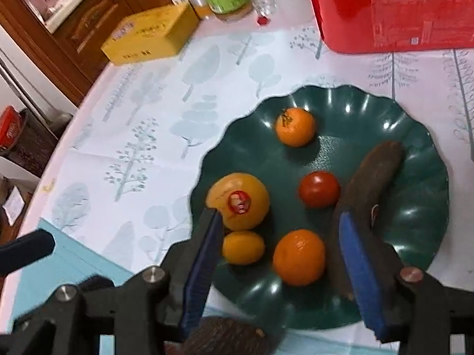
Q1. In terms of actual size, which is smaller: the red tomato at (320, 189) or the yellow tissue pack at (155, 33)?
A1. The red tomato.

Q2. To reach the dark green scalloped plate at (353, 122), which way would the yellow tissue pack need to slide across the image, right or left?
A2. Right.

Q3. Okay, so there's the yellow tissue pack. Is the dark green scalloped plate at (353, 122) closer to the camera than that, or farther?
A3. Closer.

Q4. Looking at this image, is the yellow tissue pack placed to the right or the left of the red tomato at (320, 189)?
A4. Left.

Q5. Look at the yellow tissue pack. Is the red tomato at (320, 189) closer to the camera than that, or farther?
A5. Closer.

Q6. Toward the red tomato at (320, 189), does the dark green scalloped plate at (353, 122) need to move up or down in the image?
A6. Down.

